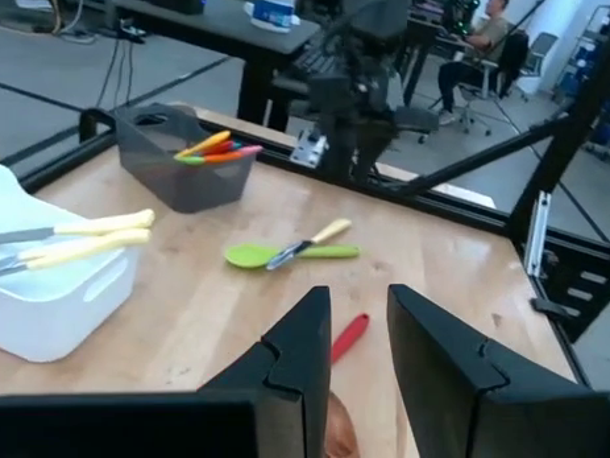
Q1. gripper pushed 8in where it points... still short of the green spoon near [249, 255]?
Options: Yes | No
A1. Yes

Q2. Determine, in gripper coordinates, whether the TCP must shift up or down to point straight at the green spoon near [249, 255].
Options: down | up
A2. down

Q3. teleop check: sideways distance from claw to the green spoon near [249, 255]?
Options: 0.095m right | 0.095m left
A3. 0.095m left

